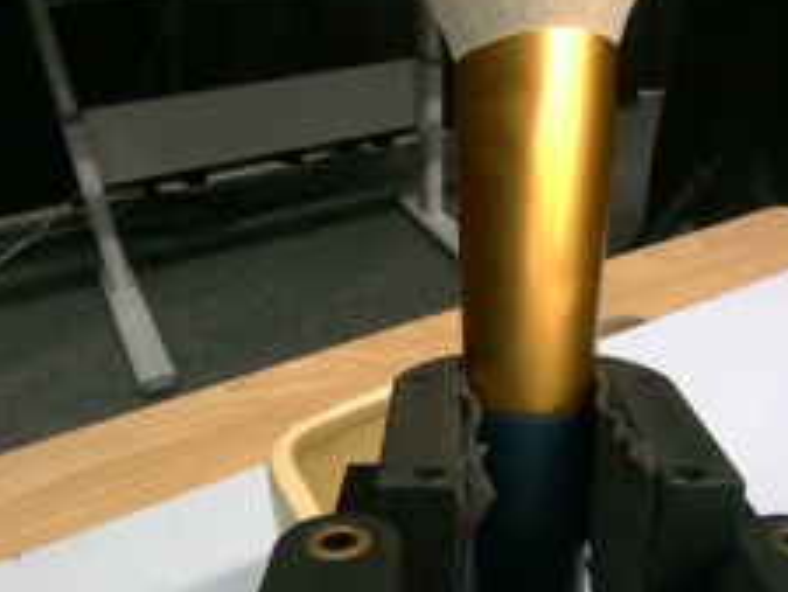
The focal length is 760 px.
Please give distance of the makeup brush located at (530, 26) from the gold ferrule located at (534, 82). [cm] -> roughly 0.7 cm
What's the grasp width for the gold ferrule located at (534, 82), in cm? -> roughly 1.7 cm
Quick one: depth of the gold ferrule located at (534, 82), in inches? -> roughly 3.2 in
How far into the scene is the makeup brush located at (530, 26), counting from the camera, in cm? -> roughly 8.3 cm
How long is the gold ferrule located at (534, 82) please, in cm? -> roughly 4.3 cm
